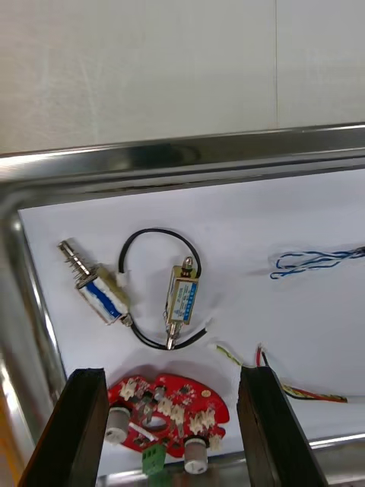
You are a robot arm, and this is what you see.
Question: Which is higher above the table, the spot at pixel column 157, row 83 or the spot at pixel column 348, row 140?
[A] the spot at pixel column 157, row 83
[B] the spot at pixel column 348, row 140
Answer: [B] the spot at pixel column 348, row 140

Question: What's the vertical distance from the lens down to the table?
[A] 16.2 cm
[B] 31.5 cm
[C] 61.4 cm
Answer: [A] 16.2 cm

